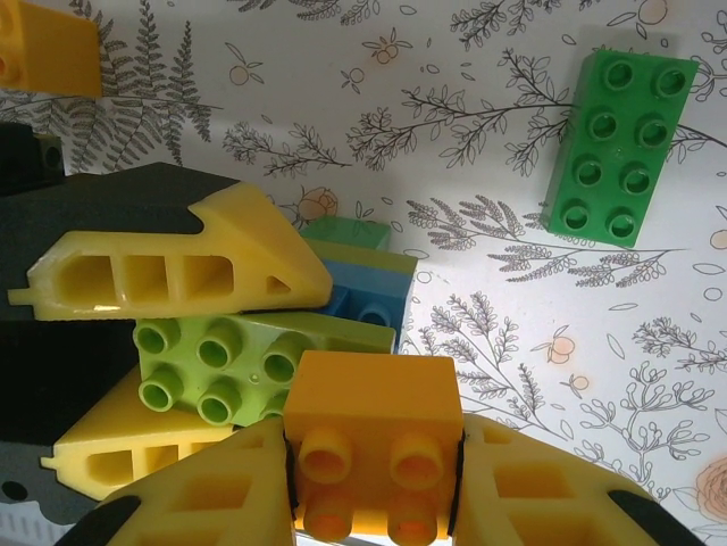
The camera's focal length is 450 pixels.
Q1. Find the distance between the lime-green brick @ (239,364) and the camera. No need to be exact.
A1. The camera sees the lime-green brick @ (239,364) at a depth of 11 centimeters.

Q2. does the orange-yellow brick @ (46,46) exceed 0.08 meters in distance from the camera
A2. Yes.

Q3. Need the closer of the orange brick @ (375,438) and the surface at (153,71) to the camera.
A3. Weighing the orange brick @ (375,438) against the surface at (153,71) for camera distance, the nearer is the orange brick @ (375,438).

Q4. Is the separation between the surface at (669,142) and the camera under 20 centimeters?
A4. Yes.

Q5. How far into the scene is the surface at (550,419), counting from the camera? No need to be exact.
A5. Looking through the camera, the surface at (550,419) is about 21 centimeters away.

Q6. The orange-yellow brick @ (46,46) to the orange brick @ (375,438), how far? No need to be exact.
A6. The distance from the orange-yellow brick @ (46,46) to the orange brick @ (375,438) is 20 centimeters.

